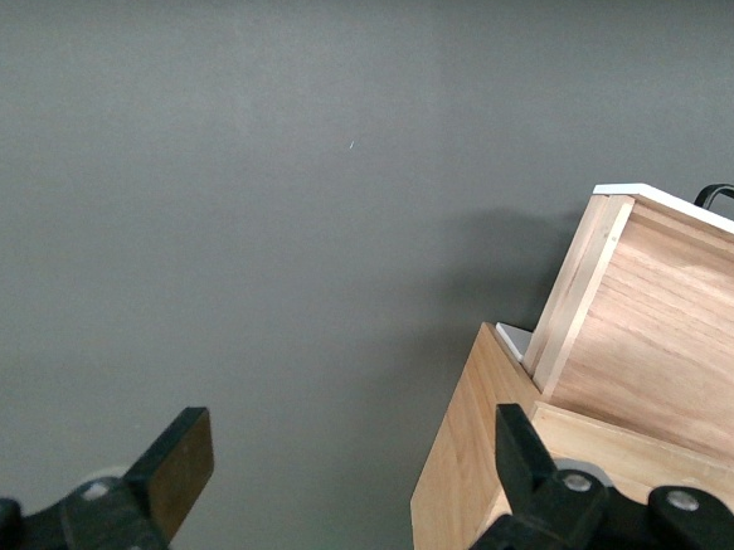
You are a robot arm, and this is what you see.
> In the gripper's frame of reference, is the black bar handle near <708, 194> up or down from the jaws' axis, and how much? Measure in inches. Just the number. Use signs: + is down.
-3.6
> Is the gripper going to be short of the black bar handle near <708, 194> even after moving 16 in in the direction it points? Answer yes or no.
No
